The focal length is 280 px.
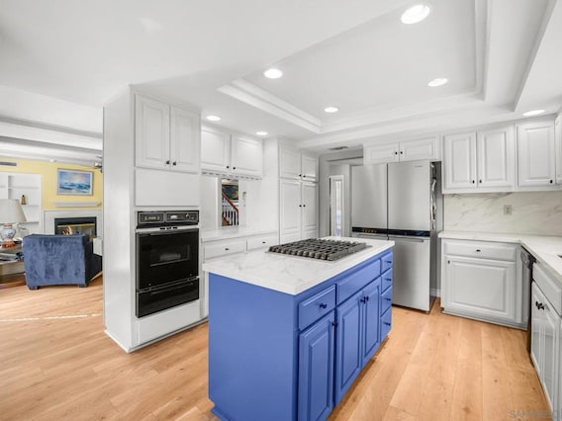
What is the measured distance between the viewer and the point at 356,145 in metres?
4.34

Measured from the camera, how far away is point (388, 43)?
2027 millimetres

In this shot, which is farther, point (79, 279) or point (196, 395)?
point (79, 279)

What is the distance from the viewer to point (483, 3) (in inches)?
61.8

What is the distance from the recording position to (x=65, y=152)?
5.61m

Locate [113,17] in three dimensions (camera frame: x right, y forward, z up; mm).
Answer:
(-914, 1506, 1052)

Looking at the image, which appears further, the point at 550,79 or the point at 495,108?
the point at 495,108

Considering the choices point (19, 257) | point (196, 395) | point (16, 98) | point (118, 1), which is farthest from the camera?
point (19, 257)

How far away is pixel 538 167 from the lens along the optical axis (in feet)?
9.85

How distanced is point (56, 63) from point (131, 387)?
7.70ft

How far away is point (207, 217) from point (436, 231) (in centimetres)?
293

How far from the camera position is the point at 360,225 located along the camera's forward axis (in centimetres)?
369

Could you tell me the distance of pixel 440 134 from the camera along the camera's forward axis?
11.3ft

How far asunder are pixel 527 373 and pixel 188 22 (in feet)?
10.8

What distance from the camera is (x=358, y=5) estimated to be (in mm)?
1440

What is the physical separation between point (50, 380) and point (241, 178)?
2.78 meters

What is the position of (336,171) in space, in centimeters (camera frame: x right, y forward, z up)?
(95, 489, 67)

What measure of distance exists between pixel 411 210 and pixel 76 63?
11.2ft

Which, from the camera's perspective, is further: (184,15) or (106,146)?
(106,146)

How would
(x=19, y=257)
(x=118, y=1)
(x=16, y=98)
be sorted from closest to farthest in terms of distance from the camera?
(x=118, y=1), (x=16, y=98), (x=19, y=257)

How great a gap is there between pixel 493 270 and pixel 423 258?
620 millimetres

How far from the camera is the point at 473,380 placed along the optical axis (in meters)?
2.07

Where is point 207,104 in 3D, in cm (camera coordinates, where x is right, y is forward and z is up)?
(-72, 272, 103)
